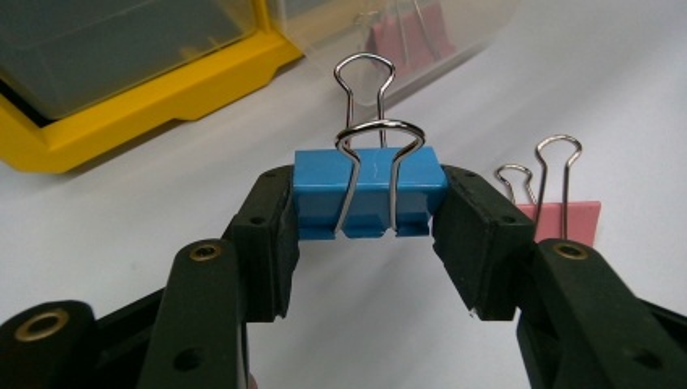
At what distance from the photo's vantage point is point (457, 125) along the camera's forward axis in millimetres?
194

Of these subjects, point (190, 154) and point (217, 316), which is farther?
point (190, 154)

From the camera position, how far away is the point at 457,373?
13.1 cm

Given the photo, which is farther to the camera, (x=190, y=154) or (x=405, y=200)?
(x=190, y=154)

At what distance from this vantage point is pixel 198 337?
0.166ft

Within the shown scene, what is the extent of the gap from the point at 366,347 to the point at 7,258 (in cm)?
15.8

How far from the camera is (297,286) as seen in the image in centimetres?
14.7

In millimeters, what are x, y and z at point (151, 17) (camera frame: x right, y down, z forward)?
(-86, -79, 155)

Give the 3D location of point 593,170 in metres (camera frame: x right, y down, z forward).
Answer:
(0.128, -0.012, 0.179)

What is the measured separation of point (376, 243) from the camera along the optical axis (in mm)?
157

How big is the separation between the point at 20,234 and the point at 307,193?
155 millimetres

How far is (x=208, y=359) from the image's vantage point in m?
0.047

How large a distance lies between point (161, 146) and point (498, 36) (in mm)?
222

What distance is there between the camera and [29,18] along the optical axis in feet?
0.427

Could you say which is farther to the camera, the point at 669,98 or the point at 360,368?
the point at 669,98

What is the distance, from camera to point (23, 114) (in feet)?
0.486

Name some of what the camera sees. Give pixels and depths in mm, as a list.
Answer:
- blue binder clip [368,195]: 87 mm

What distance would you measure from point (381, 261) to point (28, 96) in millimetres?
165
